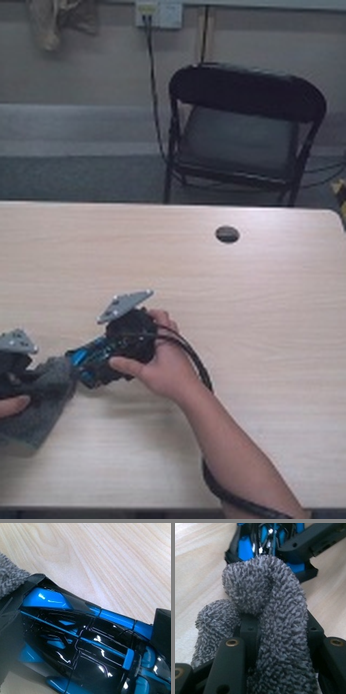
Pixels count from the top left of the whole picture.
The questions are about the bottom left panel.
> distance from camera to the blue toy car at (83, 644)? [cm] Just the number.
8.8
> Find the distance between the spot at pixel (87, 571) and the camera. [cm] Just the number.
16.0
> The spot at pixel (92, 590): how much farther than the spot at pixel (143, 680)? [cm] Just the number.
6.0
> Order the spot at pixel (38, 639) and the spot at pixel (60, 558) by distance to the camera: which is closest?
spot at pixel (38, 639)
